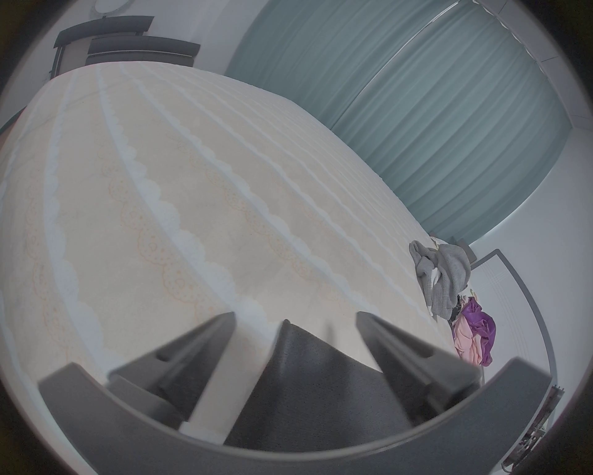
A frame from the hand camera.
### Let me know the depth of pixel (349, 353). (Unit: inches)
roughly 4.3in

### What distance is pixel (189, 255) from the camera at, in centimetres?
roughly 8.9cm

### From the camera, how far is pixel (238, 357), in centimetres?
roughly 7.3cm

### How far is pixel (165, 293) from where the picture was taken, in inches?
roughly 2.7in

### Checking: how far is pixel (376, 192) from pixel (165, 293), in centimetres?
roughly 62.3cm

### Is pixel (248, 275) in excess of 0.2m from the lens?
no

